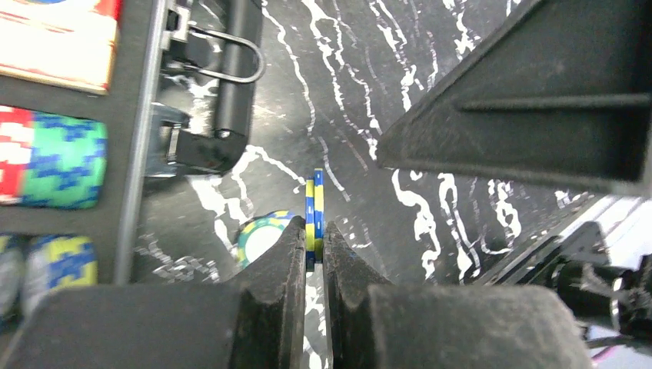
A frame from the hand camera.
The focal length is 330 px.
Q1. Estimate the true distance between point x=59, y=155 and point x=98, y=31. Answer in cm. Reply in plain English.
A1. ~5.7 cm

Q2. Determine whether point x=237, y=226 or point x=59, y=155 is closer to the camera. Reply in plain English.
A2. Point x=59, y=155, by the look of it.

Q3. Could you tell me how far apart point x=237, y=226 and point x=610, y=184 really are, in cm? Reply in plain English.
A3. About 19.1 cm apart.

